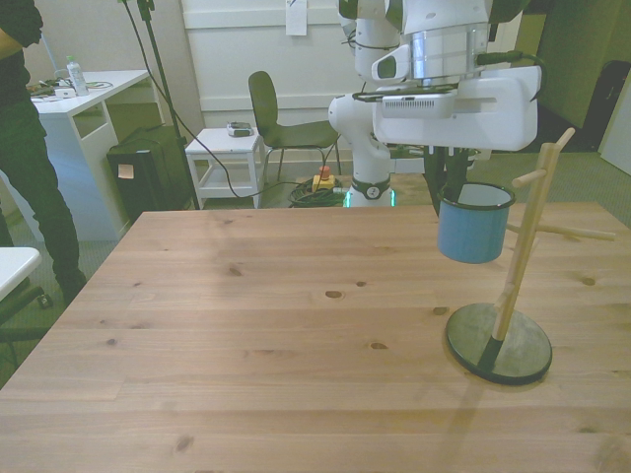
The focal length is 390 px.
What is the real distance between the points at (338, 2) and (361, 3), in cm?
4.9
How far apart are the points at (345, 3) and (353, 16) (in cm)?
3.7
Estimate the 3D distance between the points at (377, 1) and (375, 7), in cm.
1.2
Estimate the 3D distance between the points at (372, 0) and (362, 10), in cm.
2.8
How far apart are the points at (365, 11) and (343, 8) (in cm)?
4.6
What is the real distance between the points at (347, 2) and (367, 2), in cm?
4.0
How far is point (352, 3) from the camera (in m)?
0.791
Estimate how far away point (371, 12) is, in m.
0.810
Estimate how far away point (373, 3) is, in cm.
79.0
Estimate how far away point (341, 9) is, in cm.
81.3
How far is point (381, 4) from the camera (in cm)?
79.1
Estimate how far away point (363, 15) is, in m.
0.822
